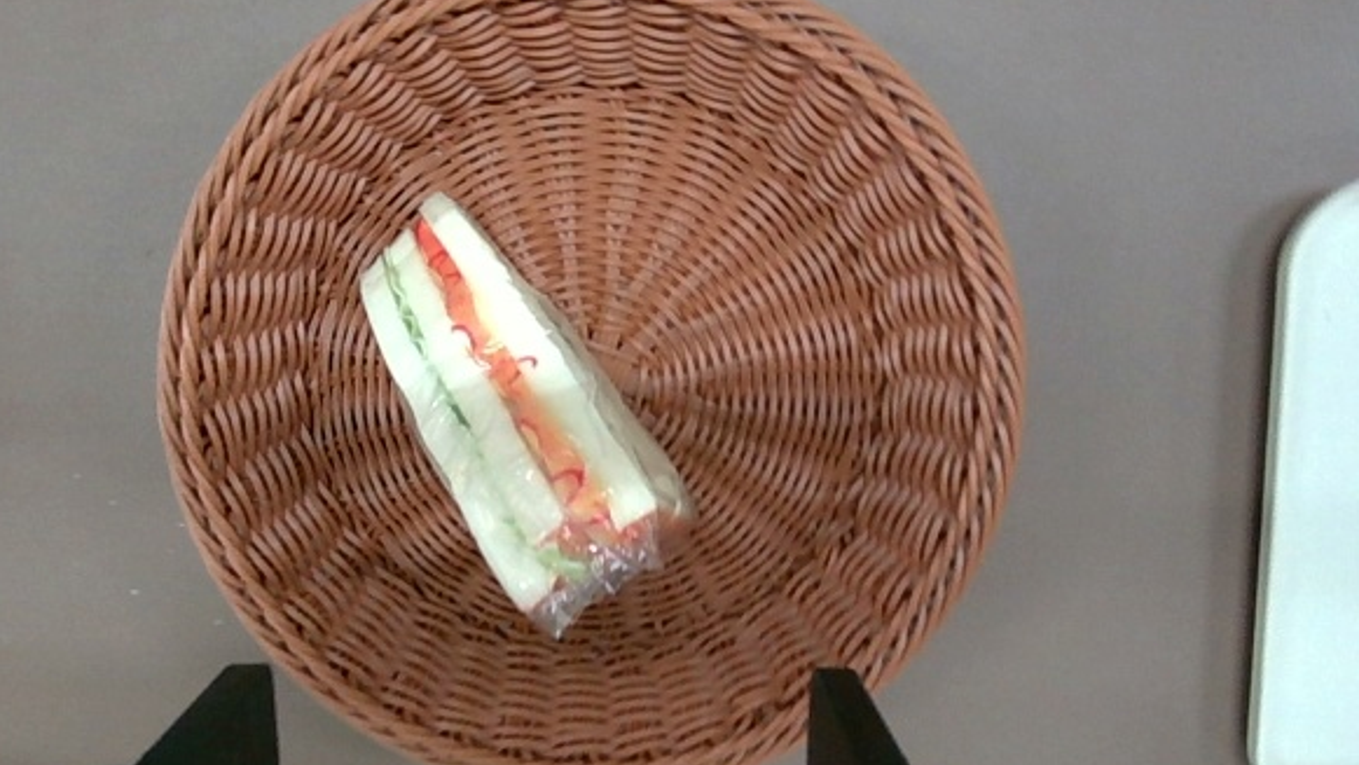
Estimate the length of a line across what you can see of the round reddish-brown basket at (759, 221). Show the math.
Real size ≈ 28.8 cm
Edge pixels: (239, 614), (938, 120)
Size in the image = sqrt((938 - 239)^2 + (614 - 120)^2) = 856 px
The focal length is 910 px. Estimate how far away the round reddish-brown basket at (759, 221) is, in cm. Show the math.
Depth = focal length * real size / size in the image = 910 * 28.8 / 856 = 30.6 cm
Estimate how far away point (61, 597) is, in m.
0.372
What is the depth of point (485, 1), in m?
0.283
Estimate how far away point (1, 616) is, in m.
0.373
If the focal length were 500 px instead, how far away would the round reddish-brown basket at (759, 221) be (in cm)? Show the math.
Depth = focal length * real size / size in the image = 500 * 28.8 / 856 = 16.8 cm
